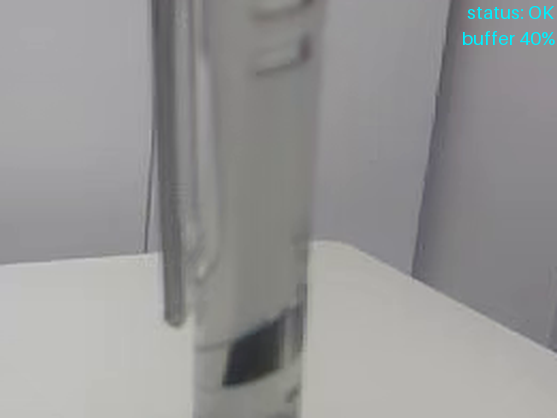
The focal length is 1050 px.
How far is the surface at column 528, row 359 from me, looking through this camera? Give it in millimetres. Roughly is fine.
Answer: About 921 millimetres
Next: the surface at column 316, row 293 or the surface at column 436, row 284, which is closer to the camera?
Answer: The surface at column 316, row 293
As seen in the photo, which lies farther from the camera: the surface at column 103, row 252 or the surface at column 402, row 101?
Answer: The surface at column 402, row 101
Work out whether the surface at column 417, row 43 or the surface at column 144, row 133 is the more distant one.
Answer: The surface at column 417, row 43
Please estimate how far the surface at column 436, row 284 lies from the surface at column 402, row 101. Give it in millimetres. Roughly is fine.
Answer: About 260 millimetres
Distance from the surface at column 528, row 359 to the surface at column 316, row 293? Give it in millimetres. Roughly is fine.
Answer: About 209 millimetres
